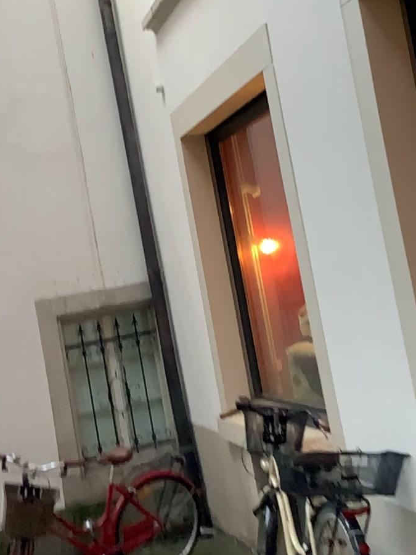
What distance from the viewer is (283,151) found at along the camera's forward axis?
4832mm

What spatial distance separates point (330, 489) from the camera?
3993mm

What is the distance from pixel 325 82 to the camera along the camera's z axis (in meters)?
4.19

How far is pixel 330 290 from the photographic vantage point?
4552mm
